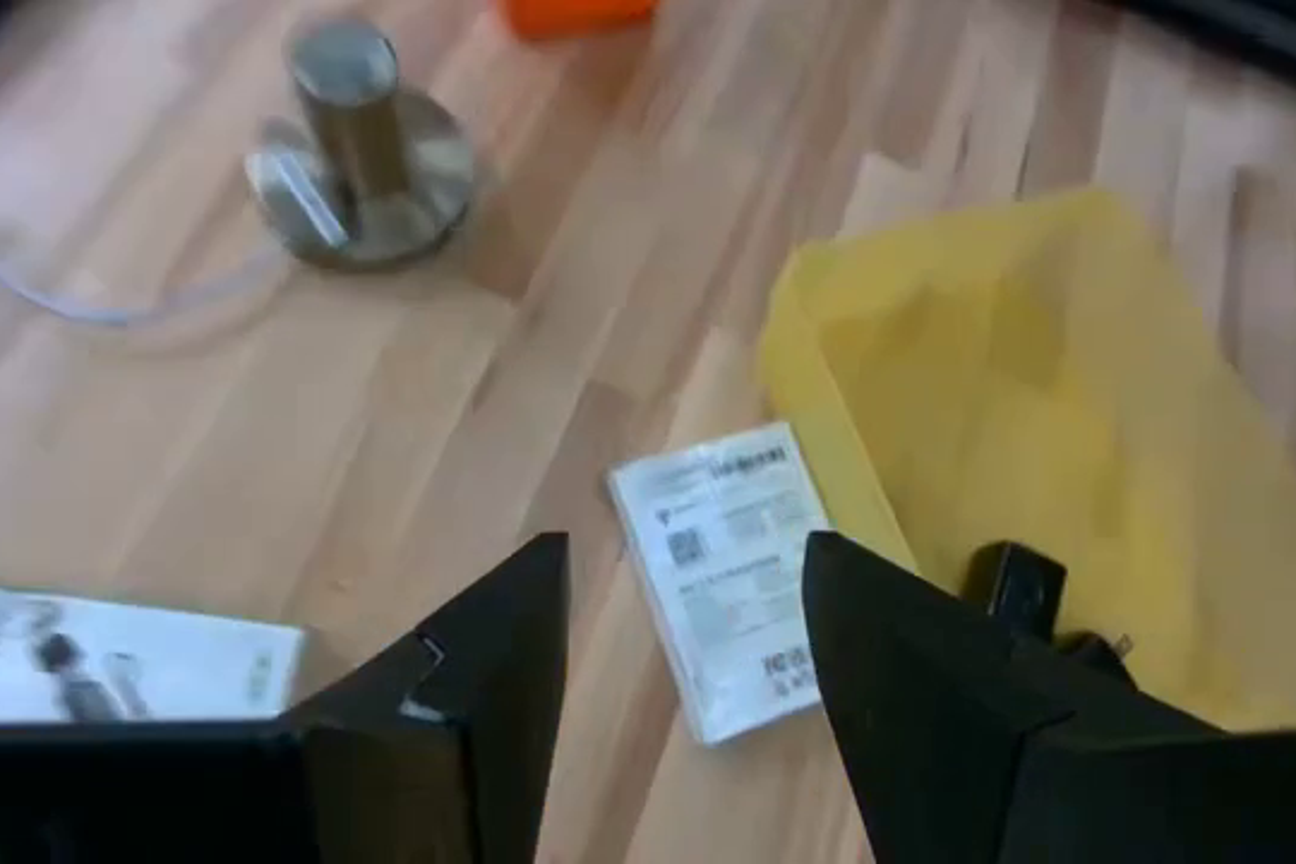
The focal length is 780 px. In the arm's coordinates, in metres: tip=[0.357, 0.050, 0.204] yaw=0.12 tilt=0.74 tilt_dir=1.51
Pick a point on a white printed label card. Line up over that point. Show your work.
White printed label card: at (718, 507)
Spot straight below the gripper: (568, 684)
Offset right in the image ≈ 0.060 m
Offset up in the image ≈ 0.072 m
Image right, in the arm's axes = (cos(yaw), sin(yaw)) = (cos(0.12), sin(0.12)) = (0.993, 0.120)
Image up, in the arm's axes = (-sin(yaw), cos(yaw)) = (-0.120, 0.993)
Move = offset right × image right + offset up × image up = 0.060 × (0.993, 0.120) + 0.072 × (-0.120, 0.993) = (0.051, 0.079) m
Goal = tip + move = (0.357, 0.050) + (0.051, 0.079) = (0.408, 0.129) m
Length of the move = √(0.051² + 0.079²) = 0.094 m
Lined up already (within 0.02 m)? 0.094 ≥ 0.02, so no
